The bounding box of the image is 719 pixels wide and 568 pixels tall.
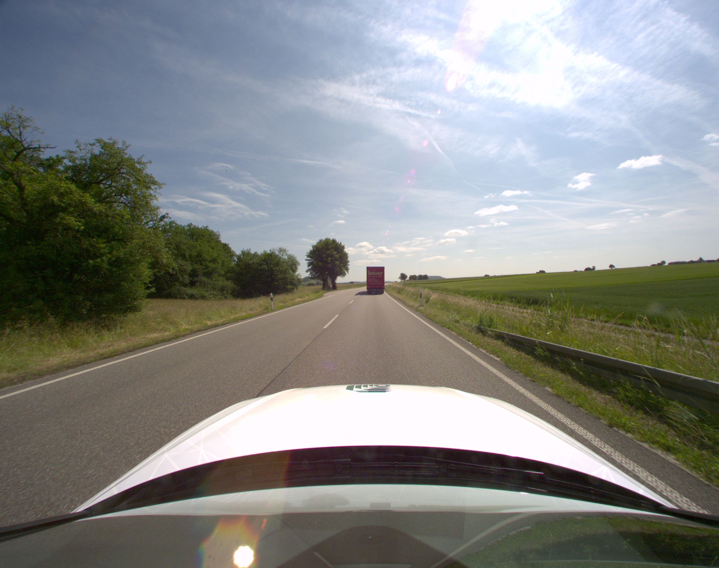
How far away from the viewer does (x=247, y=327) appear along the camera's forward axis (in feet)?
32.9

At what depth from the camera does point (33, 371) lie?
515cm

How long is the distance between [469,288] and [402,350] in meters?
41.0

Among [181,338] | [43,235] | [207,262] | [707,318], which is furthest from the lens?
[207,262]

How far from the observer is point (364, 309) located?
15917 millimetres

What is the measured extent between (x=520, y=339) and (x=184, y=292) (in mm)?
57413

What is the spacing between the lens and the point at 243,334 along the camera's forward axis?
344 inches

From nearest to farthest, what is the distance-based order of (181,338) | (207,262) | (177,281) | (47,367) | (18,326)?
(47,367) → (181,338) → (18,326) → (177,281) → (207,262)

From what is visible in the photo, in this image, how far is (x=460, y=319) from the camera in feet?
32.2

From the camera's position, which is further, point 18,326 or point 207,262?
point 207,262

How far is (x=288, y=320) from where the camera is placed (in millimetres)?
11797

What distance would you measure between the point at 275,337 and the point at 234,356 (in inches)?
79.6

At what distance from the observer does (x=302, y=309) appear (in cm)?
1712

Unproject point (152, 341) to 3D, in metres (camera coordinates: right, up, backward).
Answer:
(-6.08, -1.66, -7.71)

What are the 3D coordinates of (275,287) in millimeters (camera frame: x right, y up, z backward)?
(-19498, -1024, -59218)

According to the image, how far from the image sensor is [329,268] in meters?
69.0

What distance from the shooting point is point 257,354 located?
6058 mm

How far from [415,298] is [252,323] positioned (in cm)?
1893

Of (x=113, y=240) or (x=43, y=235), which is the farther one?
(x=113, y=240)

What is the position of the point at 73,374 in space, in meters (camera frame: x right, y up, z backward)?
(-5.26, -1.65, -4.87)

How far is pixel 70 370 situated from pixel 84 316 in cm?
808

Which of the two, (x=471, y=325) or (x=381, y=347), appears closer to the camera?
(x=381, y=347)

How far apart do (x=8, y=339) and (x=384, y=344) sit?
10.7 metres
